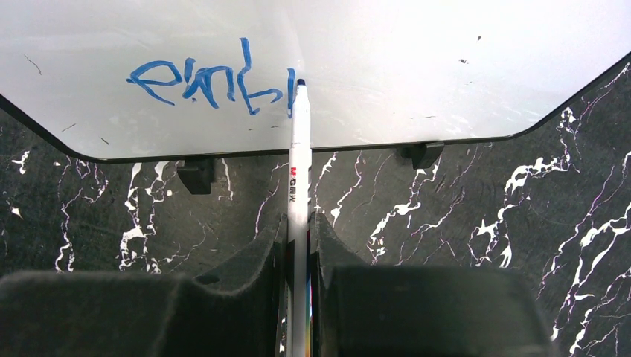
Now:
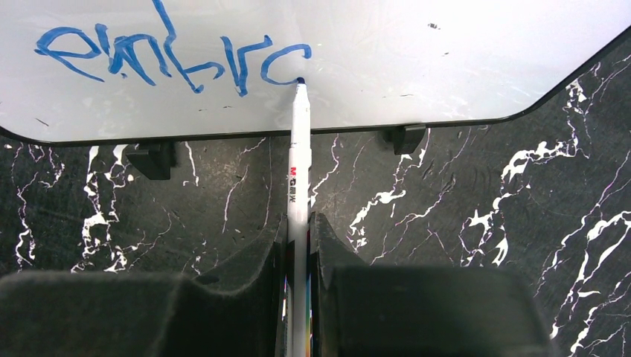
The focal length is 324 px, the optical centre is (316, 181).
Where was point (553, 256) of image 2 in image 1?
[552, 262]
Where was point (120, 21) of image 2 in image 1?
[208, 55]
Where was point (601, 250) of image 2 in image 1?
[593, 255]
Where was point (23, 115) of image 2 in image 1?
[91, 135]
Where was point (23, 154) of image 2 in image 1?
[70, 171]
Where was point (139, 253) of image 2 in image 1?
[173, 265]
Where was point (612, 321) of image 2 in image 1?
[606, 322]
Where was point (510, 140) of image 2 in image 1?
[512, 156]
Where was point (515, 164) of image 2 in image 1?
[516, 178]
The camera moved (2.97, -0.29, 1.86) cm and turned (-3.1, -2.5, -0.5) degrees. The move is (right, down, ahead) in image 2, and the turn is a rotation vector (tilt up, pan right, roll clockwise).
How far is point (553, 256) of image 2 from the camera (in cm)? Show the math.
In image 1: (552, 262)
Lens distortion: small
With the camera's turn undone = (552, 262) rotated by (3.1, 2.5, 0.5) degrees = (571, 248)
Parallax in x = 571 − 553 = 18 px
Pixels from centre = 571 − 316 = 255 px
Depth = (focal length × move right − pixels from centre × move ahead) / parallax = (324 × 2.97 − 255 × 1.86) / 18 = (962.28 − 474.3) / 18 = 487.98 / 18 = 27.1 cm
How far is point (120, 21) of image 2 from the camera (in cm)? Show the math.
In image 1: (208, 55)
Lens distortion: small
With the camera's turn undone = (208, 55) rotated by (3.1, 2.5, 0.5) degrees = (222, 35)
Parallax in x = 222 − 120 = 102 px
Pixels from centre = 222 − 316 = -94 px
Depth = (focal length × move right − pixels from centre × move ahead) / parallax = (324 × 2.97 − (-94) × 1.86) / 102 = (962.28 − (-174.84)) / 102 = 1137.12 / 102 = 11.1 cm
